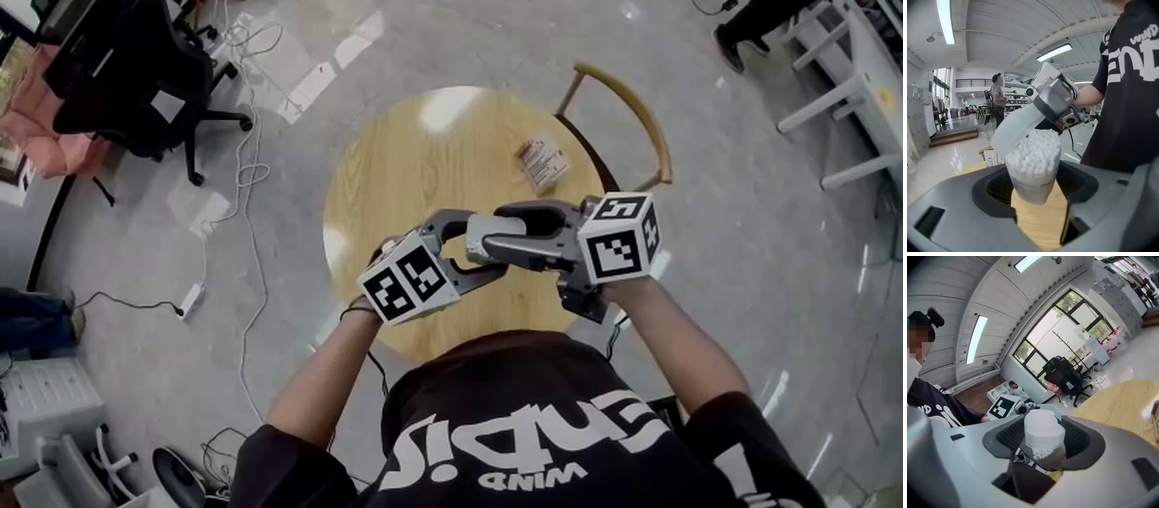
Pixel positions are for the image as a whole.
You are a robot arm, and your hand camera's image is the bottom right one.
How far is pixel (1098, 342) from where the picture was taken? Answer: 4.6 feet
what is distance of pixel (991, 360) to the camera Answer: 9.9 feet
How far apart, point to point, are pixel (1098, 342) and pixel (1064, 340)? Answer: 3.9 feet
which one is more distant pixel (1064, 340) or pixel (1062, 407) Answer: pixel (1064, 340)
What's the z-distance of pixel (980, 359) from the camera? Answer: 8.0 feet
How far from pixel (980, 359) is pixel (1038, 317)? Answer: 8.5 feet
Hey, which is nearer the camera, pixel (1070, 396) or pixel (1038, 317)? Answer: pixel (1070, 396)
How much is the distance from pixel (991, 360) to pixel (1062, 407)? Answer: 10.9 feet
